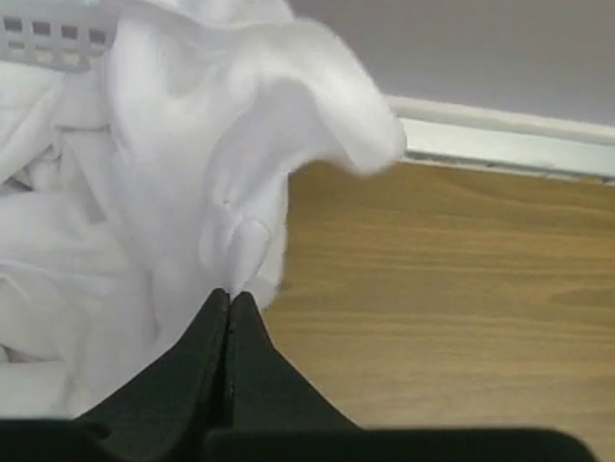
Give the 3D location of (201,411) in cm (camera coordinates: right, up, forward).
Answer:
(-1.3, -2.2, 8.2)

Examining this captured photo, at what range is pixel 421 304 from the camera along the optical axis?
35.8 cm

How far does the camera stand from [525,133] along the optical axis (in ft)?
1.333

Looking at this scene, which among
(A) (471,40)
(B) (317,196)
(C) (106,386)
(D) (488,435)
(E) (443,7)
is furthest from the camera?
(B) (317,196)

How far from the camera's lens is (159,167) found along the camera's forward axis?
0.219 metres

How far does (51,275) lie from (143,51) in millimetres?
87

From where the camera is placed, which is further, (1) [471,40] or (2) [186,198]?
(1) [471,40]

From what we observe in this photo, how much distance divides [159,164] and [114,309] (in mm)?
60

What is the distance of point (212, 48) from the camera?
21.4 centimetres

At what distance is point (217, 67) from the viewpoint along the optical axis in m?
0.216

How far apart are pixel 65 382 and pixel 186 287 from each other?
57 millimetres

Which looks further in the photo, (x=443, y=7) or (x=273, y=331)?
(x=273, y=331)

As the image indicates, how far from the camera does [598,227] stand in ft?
1.311

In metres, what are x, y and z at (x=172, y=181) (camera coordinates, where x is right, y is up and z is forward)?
(-0.045, 0.016, 0.218)

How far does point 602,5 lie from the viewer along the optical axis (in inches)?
11.51

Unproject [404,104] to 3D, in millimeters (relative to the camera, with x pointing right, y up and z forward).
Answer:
(54, 71, 382)

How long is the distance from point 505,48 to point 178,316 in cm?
21.2

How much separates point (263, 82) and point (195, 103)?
24mm

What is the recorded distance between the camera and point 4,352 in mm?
230

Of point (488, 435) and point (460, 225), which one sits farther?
point (460, 225)

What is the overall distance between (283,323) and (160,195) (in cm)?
13.4

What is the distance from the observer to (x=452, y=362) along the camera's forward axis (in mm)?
356

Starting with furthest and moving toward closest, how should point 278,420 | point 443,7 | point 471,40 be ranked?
1. point 471,40
2. point 443,7
3. point 278,420
